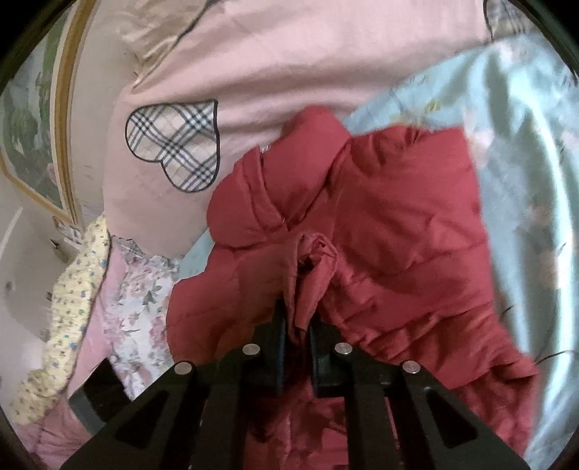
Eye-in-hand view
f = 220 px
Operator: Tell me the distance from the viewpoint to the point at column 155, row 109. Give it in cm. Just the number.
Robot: 24.5
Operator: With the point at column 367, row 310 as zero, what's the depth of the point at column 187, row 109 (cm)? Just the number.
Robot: 10.2
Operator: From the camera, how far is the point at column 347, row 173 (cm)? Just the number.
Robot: 21.1
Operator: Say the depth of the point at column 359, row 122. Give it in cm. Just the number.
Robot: 24.2
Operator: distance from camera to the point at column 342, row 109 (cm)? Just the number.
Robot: 25.2
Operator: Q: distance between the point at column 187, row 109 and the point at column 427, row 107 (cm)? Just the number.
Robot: 31.2
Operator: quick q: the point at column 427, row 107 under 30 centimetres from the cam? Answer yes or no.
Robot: yes
